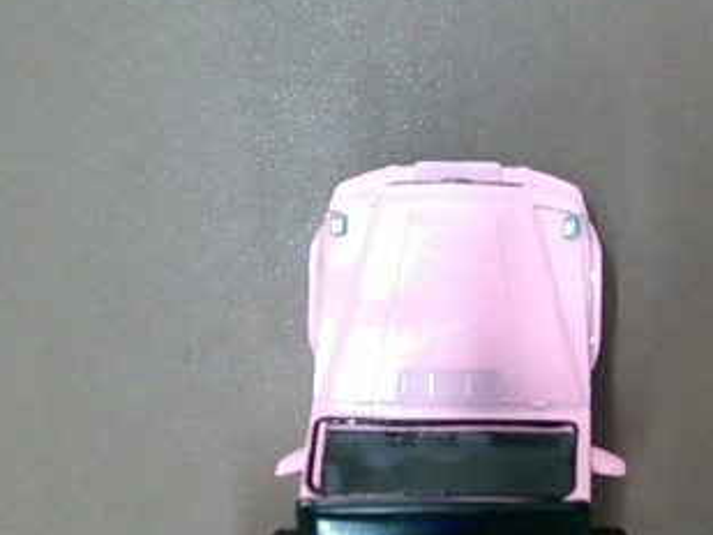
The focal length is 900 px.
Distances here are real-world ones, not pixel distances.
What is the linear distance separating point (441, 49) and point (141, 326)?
0.080 meters

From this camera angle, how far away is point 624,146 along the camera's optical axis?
0.548 feet

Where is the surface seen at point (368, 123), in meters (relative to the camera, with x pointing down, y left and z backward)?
(-0.028, -0.003, -0.175)

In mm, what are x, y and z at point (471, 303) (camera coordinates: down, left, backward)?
(6, -19, -148)

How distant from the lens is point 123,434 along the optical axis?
0.187 meters

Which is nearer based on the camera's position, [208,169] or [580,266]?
[580,266]

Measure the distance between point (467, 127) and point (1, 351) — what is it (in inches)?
4.01

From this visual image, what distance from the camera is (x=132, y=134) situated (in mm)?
183

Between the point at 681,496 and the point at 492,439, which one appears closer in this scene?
the point at 492,439

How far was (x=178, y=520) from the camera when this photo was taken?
0.609 feet

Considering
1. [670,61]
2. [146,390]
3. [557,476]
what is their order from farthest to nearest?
[146,390]
[670,61]
[557,476]

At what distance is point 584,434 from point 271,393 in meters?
0.066

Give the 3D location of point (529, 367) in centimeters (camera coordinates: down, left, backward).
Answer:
(1.6, -2.8, -14.5)

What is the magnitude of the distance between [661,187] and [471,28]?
1.89 inches

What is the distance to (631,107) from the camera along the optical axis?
0.166 meters

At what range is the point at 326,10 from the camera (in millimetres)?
175

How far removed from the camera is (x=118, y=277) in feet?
0.607

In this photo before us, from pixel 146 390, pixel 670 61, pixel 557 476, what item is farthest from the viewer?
pixel 146 390

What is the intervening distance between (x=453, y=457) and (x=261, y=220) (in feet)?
0.211

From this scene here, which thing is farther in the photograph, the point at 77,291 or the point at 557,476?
the point at 77,291

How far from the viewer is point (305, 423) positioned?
0.180 metres

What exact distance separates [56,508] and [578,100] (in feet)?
0.428

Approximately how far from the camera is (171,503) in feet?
0.609
